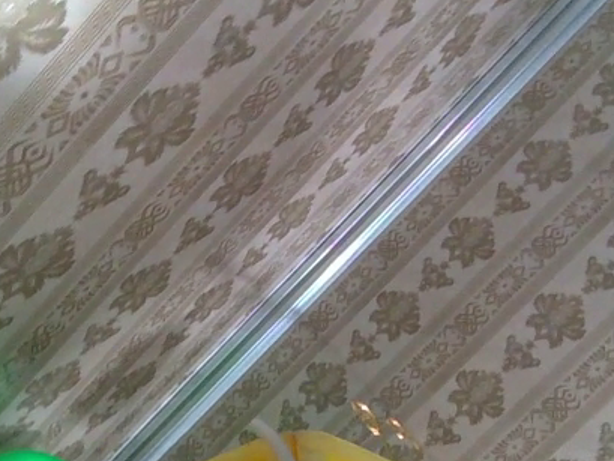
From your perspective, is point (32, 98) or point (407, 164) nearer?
point (32, 98)

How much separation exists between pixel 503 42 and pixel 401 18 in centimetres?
26.8

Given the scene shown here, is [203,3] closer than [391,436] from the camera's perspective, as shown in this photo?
Yes

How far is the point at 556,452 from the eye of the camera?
685mm

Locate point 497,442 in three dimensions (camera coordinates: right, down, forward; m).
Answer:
(0.230, 0.256, 0.704)

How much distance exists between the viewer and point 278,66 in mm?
452

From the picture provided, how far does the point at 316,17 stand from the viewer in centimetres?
44.2

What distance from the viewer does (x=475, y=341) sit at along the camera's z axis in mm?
735

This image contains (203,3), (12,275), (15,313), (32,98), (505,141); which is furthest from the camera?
(505,141)

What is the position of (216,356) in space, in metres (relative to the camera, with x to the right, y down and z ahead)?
(-0.124, 0.173, 0.794)

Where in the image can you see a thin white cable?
[270, 440]

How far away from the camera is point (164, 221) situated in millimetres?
488

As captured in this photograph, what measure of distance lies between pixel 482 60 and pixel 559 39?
0.117 metres

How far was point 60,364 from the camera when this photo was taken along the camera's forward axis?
0.529m

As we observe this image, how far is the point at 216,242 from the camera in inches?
22.82

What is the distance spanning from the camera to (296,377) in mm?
789

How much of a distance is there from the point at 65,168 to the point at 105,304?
7.19 inches

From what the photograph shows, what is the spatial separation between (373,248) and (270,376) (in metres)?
0.224
